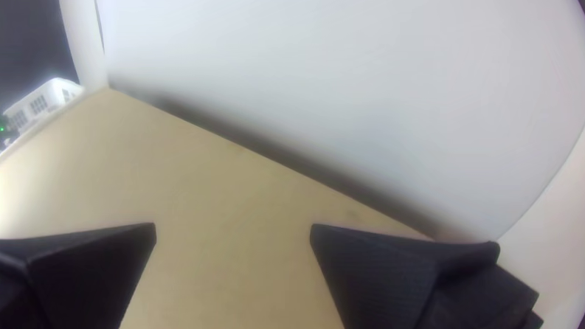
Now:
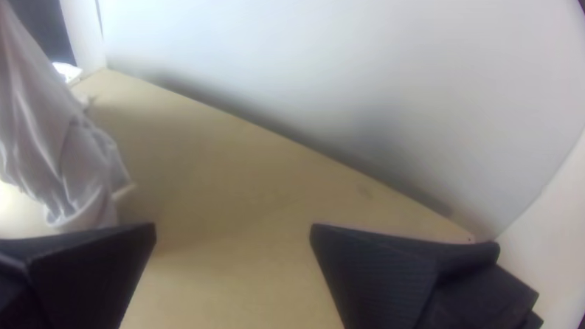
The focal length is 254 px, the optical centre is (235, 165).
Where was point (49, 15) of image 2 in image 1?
[51, 28]
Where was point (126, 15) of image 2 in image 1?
[128, 34]
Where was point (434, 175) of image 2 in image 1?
[424, 192]
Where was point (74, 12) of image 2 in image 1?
[76, 27]
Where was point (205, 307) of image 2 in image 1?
[207, 317]
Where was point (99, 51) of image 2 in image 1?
[102, 68]
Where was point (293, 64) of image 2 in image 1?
[288, 89]
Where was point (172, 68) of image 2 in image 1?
[173, 88]
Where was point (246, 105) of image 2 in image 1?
[244, 125]
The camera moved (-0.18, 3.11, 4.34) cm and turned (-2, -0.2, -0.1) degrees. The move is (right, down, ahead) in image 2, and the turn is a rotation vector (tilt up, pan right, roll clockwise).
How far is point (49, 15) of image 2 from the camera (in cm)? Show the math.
Same point in image 1: (51, 28)
Lens distortion: too large to triangulate
Depth ~ 108.5 cm
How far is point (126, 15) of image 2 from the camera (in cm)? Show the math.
Same point in image 1: (128, 34)
Lens distortion: too large to triangulate
Depth ~ 85.2 cm
